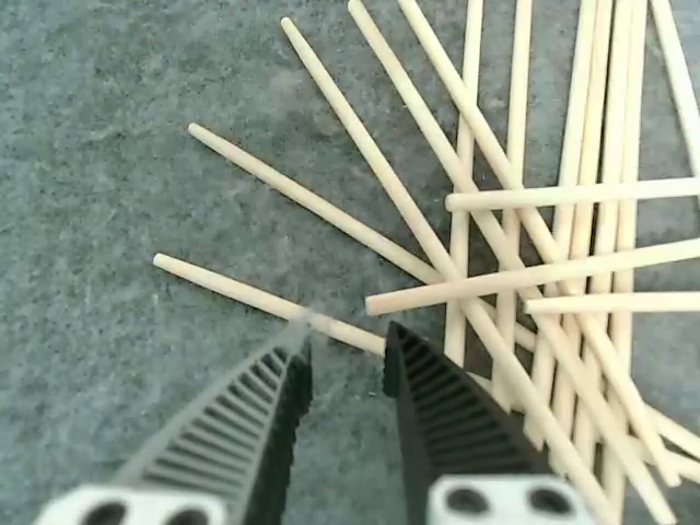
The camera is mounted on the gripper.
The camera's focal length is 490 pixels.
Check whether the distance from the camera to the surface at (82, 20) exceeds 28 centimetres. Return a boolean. False
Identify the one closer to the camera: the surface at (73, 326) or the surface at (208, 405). The surface at (208, 405).
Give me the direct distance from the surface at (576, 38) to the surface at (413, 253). 10.4 centimetres.
